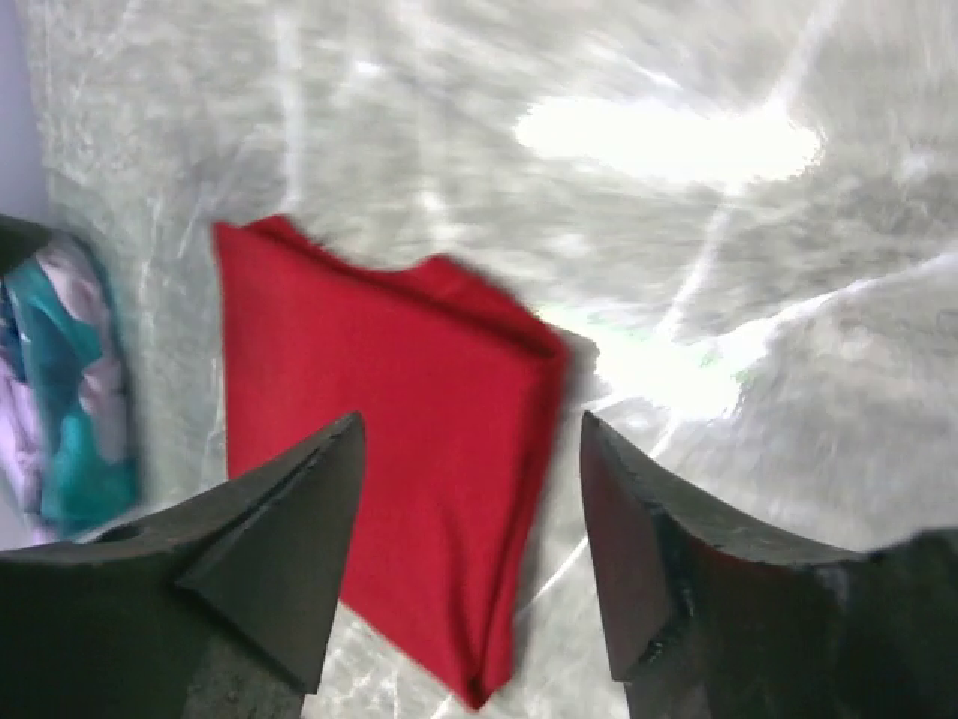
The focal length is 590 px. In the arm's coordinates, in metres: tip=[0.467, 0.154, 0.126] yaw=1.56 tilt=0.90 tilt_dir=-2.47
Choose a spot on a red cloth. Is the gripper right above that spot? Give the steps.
Red cloth: pixel (454, 375)
Going straight down, the gripper lands at: (642, 360)
Offset right in the picture ≈ -0.084 m
Offset up in the picture ≈ -0.016 m
Picture right, in the arm's axes = (cos(yaw), sin(yaw)) = (cos(1.56), sin(1.56)) = (0.011, 1.000)
Picture up, in the arm's axes = (-sin(yaw), cos(yaw)) = (-1.000, 0.011)
Move = offset right × picture right + offset up × picture up = -0.084 × (0.011, 1.000) + (-0.016) × (-1.000, 0.011) = (0.015, -0.084) m
New position = tip + move = (0.467, 0.154) + (0.015, -0.084) = (0.482, 0.070) m
Distance to move = √(0.015² + (-0.084)²) = 0.085 m
Lined up (within 0.02 m)? 0.085 ≥ 0.02, so no
